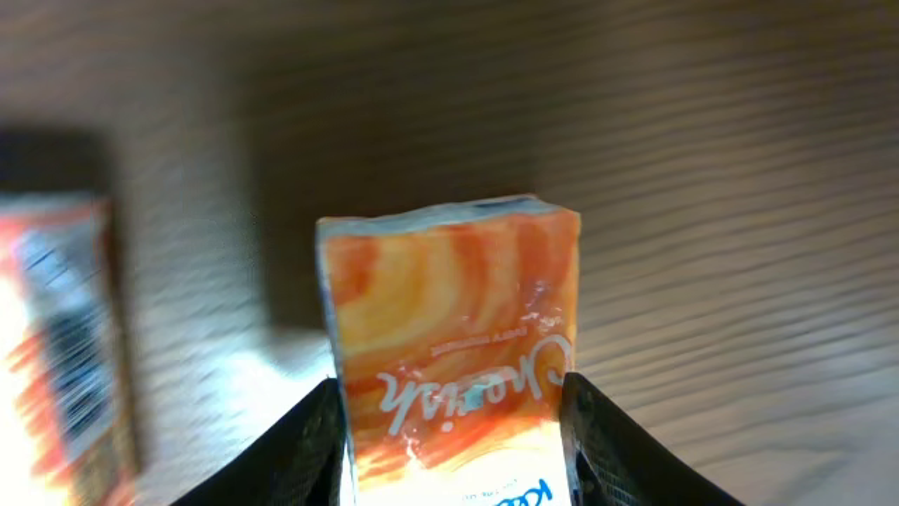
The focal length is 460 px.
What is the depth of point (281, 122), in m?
0.100
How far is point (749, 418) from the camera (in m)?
0.143
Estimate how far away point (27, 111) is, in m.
0.092
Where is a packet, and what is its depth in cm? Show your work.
Location: (447, 276)
Edge pixels: (335, 351), (572, 351)
Apparent size = 572 - 335 = 237 px
Real size ≈ 4.8 cm
Depth = focal length * real size / apparent size = 460 * 4.8 / 237 = 9.3 cm
